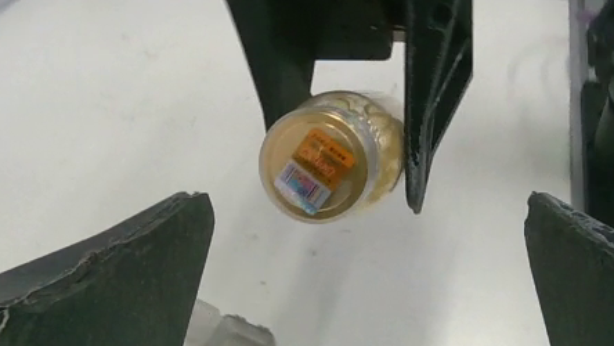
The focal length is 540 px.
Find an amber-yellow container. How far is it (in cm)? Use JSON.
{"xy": [331, 157], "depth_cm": 17.9}
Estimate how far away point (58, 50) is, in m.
0.623
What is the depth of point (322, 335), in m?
0.360
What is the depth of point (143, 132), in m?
0.513
